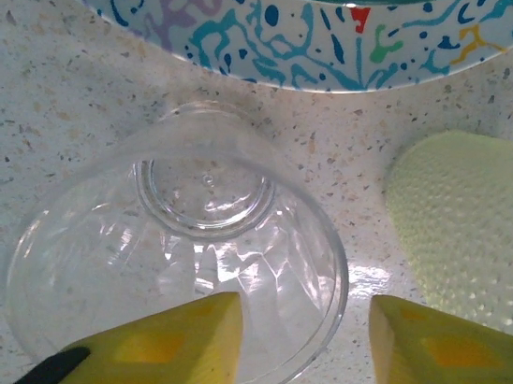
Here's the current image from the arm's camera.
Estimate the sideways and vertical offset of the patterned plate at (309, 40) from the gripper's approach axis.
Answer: right by 0.1 centimeters and up by 5.9 centimeters
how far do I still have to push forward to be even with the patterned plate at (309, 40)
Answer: 5.8 centimeters
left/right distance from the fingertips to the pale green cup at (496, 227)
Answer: right by 5.0 centimeters
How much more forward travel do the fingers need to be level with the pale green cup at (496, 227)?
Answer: 1.3 centimeters
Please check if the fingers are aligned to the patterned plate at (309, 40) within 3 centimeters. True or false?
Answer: false
